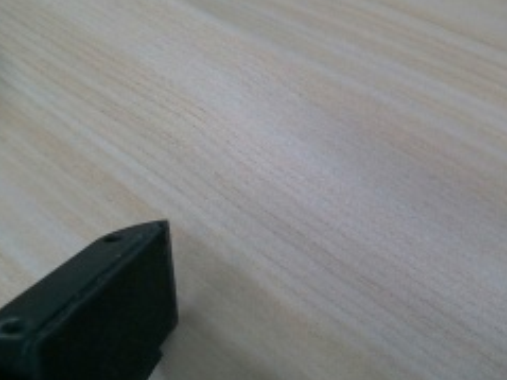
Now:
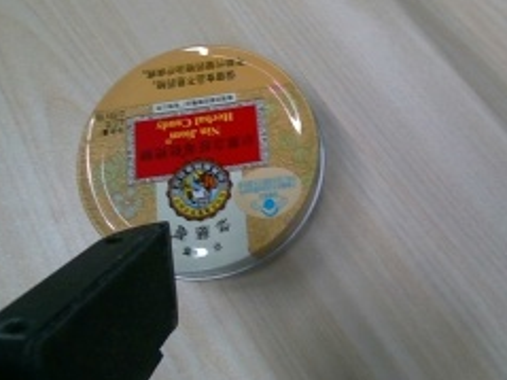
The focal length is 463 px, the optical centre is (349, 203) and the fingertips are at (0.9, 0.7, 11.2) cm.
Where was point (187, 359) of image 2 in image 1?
out of view
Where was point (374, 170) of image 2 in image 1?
[20, 62]
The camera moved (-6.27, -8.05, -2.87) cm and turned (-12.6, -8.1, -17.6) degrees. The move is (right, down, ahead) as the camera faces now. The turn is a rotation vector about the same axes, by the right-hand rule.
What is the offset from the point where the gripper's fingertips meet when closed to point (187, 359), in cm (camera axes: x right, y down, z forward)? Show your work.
Same point in image 1: out of view, so can't triangulate
Estimated depth ≈ 14.0 cm
Right of the camera = (x - centre x) × depth / focal length = (187 - 349) × 14.0 / 463 = -4.9 cm
Down from the camera = (y - centre y) × depth / focal length = (359 - 203) × 14.0 / 463 = 4.7 cm
From the fingertips = (right, down, depth) - fingertips = (-4.9, 4.7, 14.0) - (0.9, 0.7, 11.2) = (-5.8, 4.0, 2.8) cm
Between the fingers? no
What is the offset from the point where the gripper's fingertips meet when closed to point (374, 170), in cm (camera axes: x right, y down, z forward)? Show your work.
Same point in image 1: (20, 62)
Lens distortion: small
Without the rotation = (20, 62) rotated by (12.6, 8.1, 17.6) degrees = (151, -131)
Disparity in y = -131 - 170 = -301 px
Pixels from centre = -131 - 203 = -334 px
Depth = (focal length × move down - pixels from centre × move ahead) / disparity = (463 × (-8.05) - (-334) × (-2.87)) / (-301) = (-3727.15 - 958.58) / (-301) = -4685.73 / (-301) = 15.6 cm
Right of the camera = (x - centre x) × depth / focal length = (374 - 349) × 15.6 / 463 = 0.8 cm
Down from the camera = (y - centre y) × depth / focal length = (170 - 203) × 15.6 / 463 = -1.1 cm
From the fingertips = (right, down, depth) - fingertips = (0.8, -1.1, 15.6) - (0.9, 0.7, 11.2) = (-0.1, -1.8, 4.4) cm
Between the fingers? no
